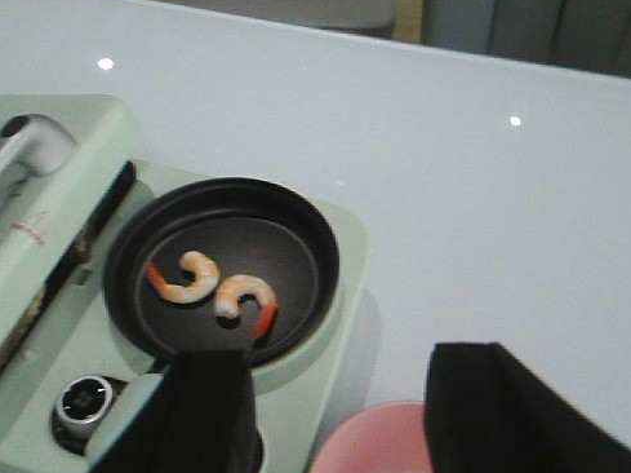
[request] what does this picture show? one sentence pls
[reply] A gripper's view of two shrimp in a black pan on a light green portable stove, with part of a pink bowl nearby on a white table.
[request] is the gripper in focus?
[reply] no, it's dark and blurry
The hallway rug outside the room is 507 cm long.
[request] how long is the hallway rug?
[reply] 507 cm
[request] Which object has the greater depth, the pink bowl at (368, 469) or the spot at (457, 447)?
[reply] The pink bowl at (368, 469).
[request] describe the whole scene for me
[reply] A pale green portable stove sits on a white tabletop with a black frying pan on it, and two shrimp are in the pan. A pink bowl is partly visible at the bottom, behind the dark, blurry gripper fingers.
